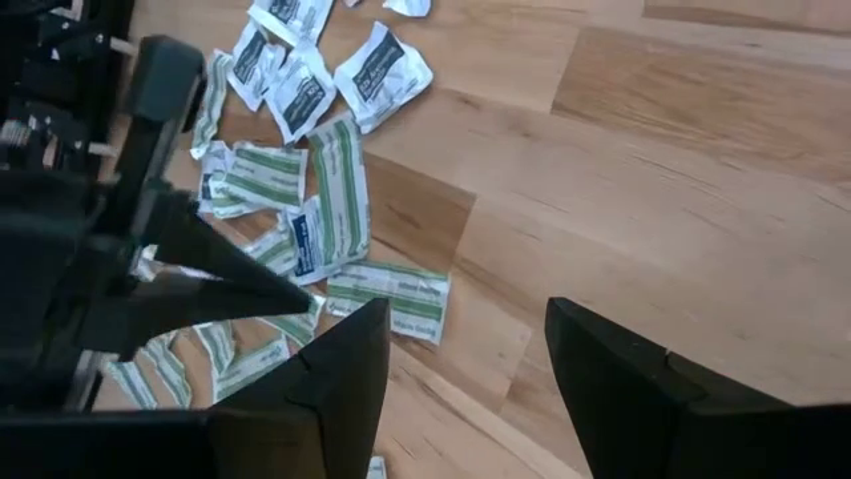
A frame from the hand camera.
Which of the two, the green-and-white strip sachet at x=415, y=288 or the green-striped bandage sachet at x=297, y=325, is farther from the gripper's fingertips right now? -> green-striped bandage sachet
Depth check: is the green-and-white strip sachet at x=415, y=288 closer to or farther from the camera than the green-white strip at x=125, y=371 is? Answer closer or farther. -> closer
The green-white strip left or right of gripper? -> left
